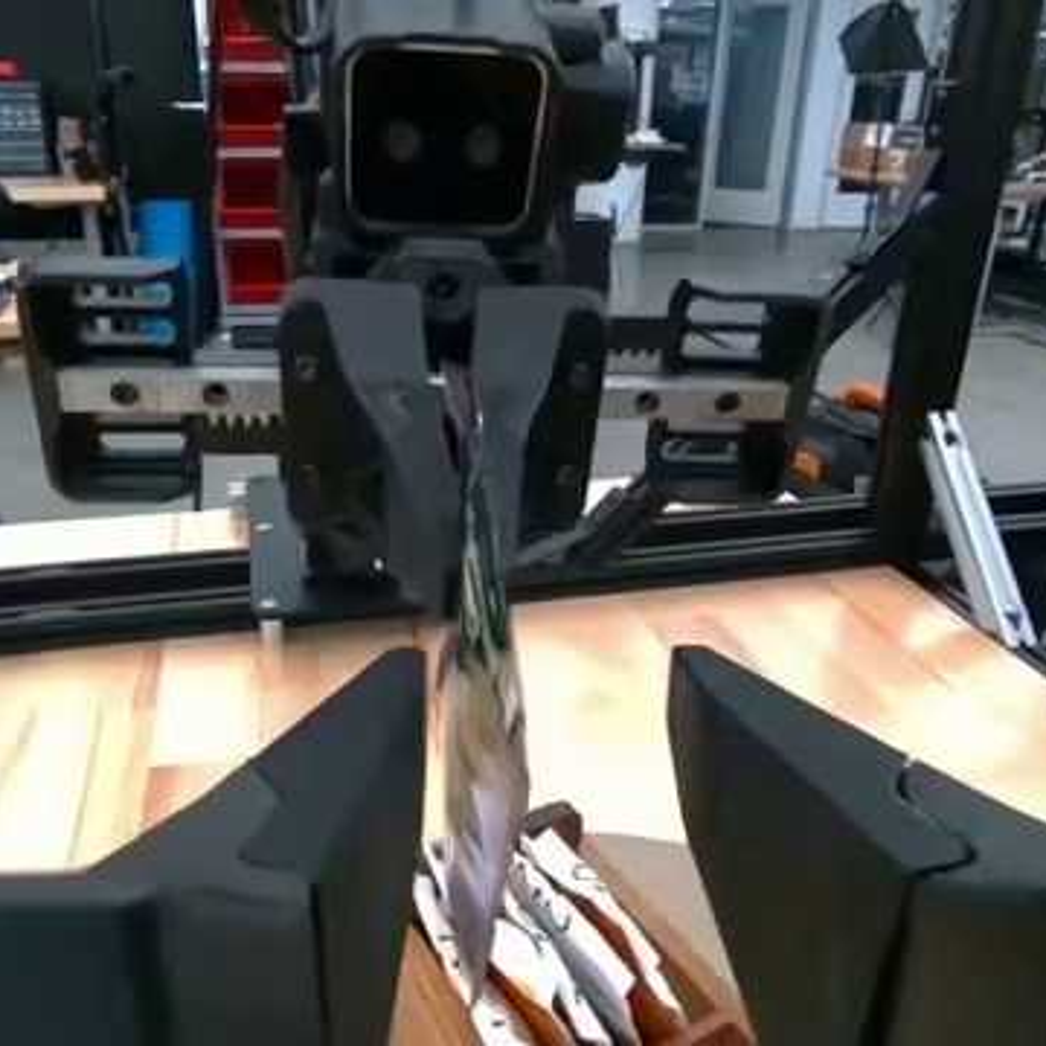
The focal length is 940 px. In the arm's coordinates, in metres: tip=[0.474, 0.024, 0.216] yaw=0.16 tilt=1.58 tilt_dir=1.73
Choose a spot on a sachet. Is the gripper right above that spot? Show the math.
Sachet: pixel (475, 724)
Going straight down, the gripper lands: below the picture
Error right in the picture ~ -0.010 m
Error up in the picture ~ 0.016 m
Picture right, in the arm's axes = (cos(yaw), sin(yaw)) = (cos(0.16), sin(0.16)) = (0.987, 0.159)
Picture up, in the arm's axes = (-sin(yaw), cos(yaw)) = (-0.159, 0.987)
Move = error right * picture right + error up * picture up = -0.010 * (0.987, 0.159) + 0.016 * (-0.159, 0.987) = (-0.012, 0.014) m
Goal = tip + move = (0.474, 0.024) + (-0.012, 0.014) = (0.462, 0.038) m
Length of the move = sqrt((-0.012)**2 + 0.014**2) = 0.018 m
Lined up (within 0.02 m)? 0.018 < 0.02, so yes
